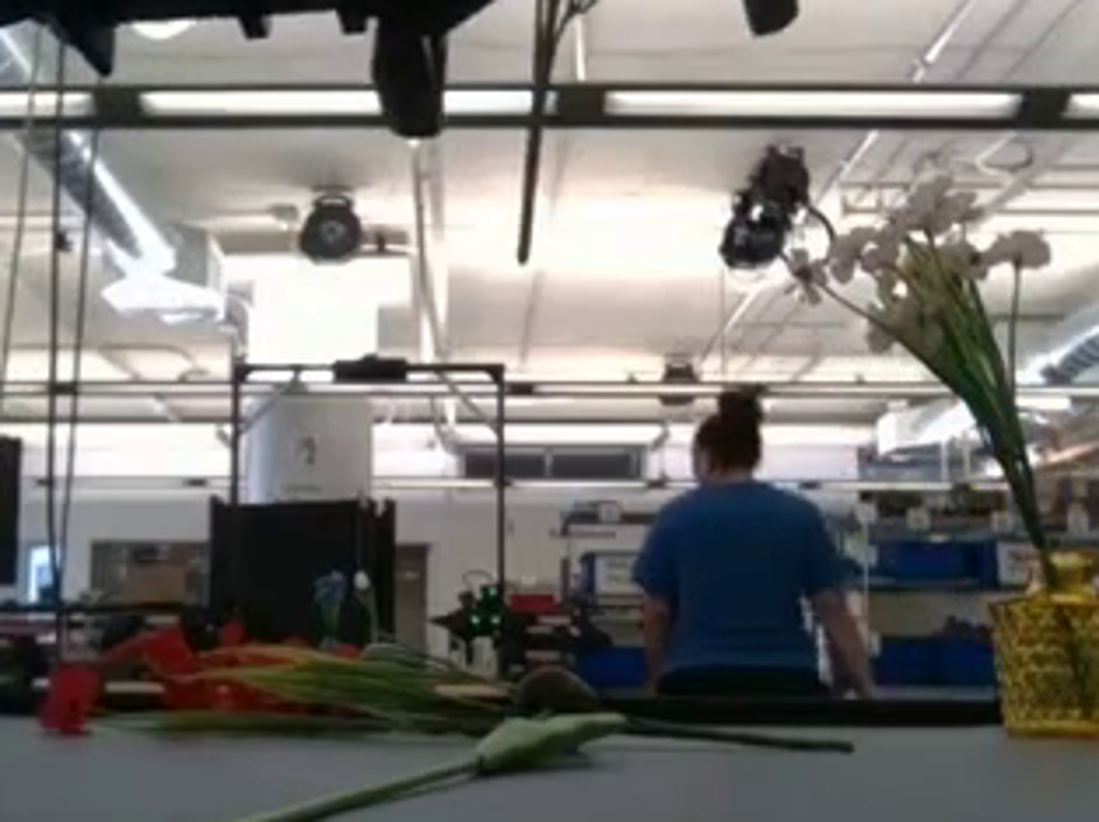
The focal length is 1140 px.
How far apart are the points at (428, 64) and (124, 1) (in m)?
0.143
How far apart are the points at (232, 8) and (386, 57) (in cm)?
7.3
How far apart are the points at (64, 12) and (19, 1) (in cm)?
4.3
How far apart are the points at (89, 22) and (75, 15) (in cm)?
1.1
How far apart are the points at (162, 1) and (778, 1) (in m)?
0.258
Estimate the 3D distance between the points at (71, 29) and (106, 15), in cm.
2.7
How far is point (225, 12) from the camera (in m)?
0.464
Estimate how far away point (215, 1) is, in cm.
45.6
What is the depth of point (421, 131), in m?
0.523
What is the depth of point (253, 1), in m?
0.455
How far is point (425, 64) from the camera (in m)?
0.523
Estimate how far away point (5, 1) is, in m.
0.468
